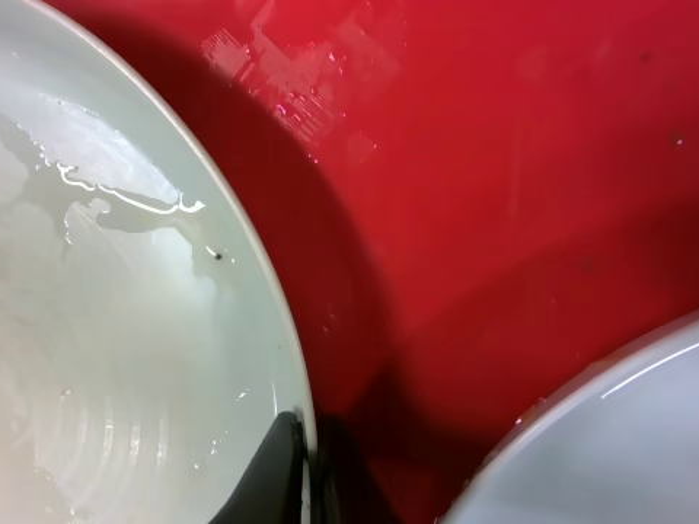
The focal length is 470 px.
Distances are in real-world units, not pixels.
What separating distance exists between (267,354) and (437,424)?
0.037 meters

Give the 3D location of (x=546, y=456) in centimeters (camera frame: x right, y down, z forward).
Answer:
(3.5, 3.4, 8.6)

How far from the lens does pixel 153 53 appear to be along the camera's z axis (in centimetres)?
9.2

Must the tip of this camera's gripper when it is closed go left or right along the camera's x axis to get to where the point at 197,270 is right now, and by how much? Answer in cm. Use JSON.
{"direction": "left", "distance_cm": 2.3}

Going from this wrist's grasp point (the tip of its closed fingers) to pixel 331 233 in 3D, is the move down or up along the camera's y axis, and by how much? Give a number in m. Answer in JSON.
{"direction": "up", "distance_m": 0.040}

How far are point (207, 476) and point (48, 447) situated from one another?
1.68 inches

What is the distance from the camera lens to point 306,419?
3.76 inches

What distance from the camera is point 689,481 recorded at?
0.083m

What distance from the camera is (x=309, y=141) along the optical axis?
0.090 m

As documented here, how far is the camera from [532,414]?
9.1cm

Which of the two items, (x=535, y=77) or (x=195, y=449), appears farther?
(x=195, y=449)

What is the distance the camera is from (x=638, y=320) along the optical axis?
0.087 metres

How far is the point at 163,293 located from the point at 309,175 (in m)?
0.039

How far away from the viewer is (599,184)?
8.4 cm

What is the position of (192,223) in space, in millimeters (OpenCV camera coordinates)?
(-32, -8, 93)

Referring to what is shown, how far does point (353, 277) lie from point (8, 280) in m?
0.081

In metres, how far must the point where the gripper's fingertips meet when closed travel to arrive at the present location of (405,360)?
0.025

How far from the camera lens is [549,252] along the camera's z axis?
0.087m

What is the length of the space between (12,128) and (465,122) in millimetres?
94

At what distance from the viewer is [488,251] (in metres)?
0.089

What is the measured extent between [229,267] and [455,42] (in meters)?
0.058

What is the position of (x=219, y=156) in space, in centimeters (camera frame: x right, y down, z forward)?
(-2.6, -2.1, 9.3)

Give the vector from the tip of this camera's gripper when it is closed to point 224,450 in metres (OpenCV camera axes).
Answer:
(-0.019, 0.007, 0.007)
